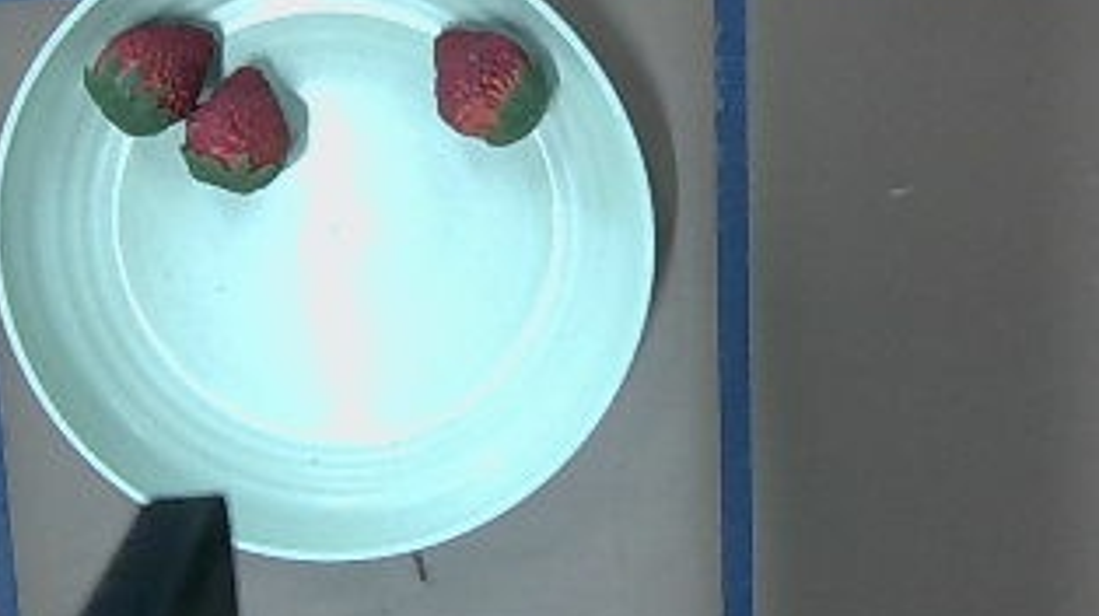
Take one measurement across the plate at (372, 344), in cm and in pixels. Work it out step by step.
Actual span ≈ 19.8 cm
Edge pixels: (17, 93), (626, 370)
Span in pixels = √((626 - 17)² + (370 - 93)²) = 669 px
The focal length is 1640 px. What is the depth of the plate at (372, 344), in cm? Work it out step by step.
Distance from the camera = focal length · actual span / span in pixels = 1640 · 19.8 / 669 = 48.5 cm
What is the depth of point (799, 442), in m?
0.517
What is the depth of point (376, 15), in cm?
49.2
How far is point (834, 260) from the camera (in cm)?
50.7
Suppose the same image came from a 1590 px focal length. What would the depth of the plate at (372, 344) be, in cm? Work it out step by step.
Distance from the camera = focal length · actual span / span in pixels = 1590 · 19.8 / 669 = 47.1 cm
